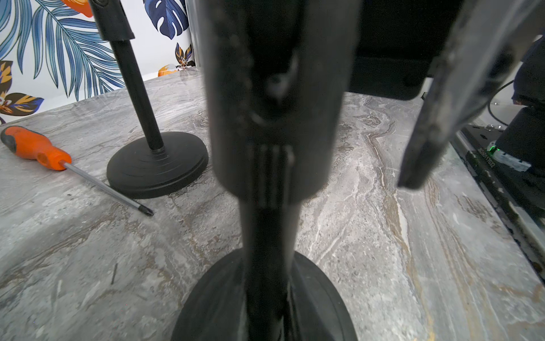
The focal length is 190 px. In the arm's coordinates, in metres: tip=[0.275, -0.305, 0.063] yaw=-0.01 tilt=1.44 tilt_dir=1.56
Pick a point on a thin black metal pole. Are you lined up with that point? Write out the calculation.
Thin black metal pole: pixel (122, 47)
Where the gripper would land if lowered vertically: (267, 316)
Error right in the image ≈ -0.129 m
Error up in the image ≈ 0.141 m
Image right, in the arm's axes = (cos(yaw), sin(yaw)) = (cos(-0.01), sin(-0.01)) = (1.000, -0.010)
Image up, in the arm's axes = (-sin(yaw), cos(yaw)) = (0.010, 1.000)
Move = error right · image right + error up · image up = -0.129 · (1.000, -0.010) + 0.141 · (0.010, 1.000) = (-0.128, 0.142) m
New position = tip + move = (0.275, -0.305) + (-0.128, 0.142) = (0.147, -0.163) m
Length of the move = √((-0.128)² + 0.142²) = 0.191 m
Lined up (within 0.02 m)? 0.191 ≥ 0.02, so no
